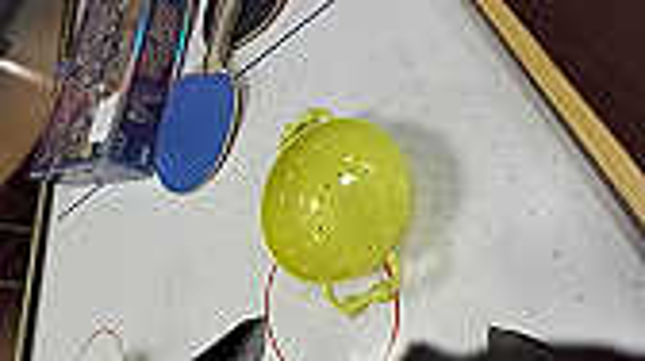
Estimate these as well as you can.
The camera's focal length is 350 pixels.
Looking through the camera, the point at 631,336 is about 6.6 inches away.
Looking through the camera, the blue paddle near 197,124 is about 16.6 inches away.
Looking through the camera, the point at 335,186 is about 11.2 inches away.
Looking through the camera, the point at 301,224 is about 11.2 inches away.
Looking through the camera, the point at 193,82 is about 17.4 inches away.
